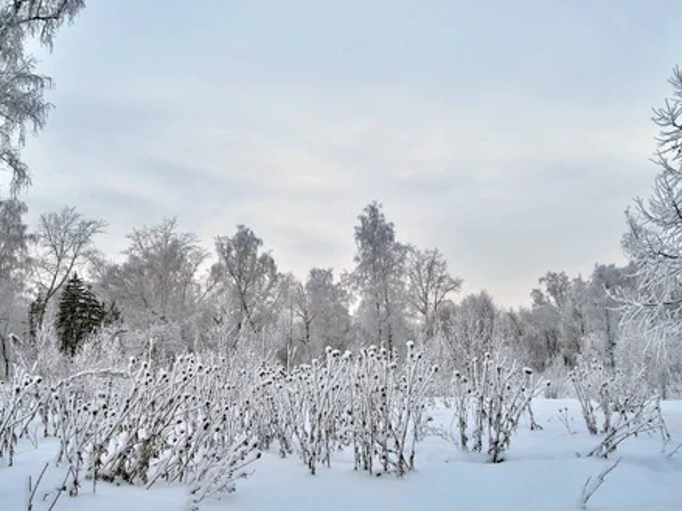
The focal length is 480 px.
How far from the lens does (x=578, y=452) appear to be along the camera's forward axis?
14.8 feet

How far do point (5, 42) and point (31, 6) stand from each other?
1329mm

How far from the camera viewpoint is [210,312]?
110 feet

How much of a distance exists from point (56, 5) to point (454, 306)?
108 ft

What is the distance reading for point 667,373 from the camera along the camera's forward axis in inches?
653

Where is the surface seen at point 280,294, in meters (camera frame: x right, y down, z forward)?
(-4.69, 3.00, 36.18)

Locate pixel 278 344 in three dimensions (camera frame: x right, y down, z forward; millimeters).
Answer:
(-4339, 6147, 32555)

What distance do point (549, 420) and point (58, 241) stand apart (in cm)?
2759

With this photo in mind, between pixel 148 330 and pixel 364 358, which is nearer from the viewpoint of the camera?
pixel 364 358

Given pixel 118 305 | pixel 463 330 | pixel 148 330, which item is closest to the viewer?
pixel 463 330

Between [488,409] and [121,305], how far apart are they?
29.6 m

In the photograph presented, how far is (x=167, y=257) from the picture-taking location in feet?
95.6

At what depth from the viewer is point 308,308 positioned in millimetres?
35715

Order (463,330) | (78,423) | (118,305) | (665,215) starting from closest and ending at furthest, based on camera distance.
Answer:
1. (78,423)
2. (665,215)
3. (463,330)
4. (118,305)

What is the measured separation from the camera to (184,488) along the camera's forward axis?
126 inches

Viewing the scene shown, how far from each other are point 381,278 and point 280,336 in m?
10.4

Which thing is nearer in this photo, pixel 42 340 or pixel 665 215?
pixel 665 215

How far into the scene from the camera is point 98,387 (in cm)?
528

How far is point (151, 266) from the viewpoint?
28956mm

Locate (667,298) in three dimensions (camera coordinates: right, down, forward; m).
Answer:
(4.79, 0.65, 7.21)

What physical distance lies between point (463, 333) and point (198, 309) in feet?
62.1

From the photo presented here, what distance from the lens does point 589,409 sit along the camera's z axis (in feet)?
19.5

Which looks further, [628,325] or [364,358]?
[628,325]
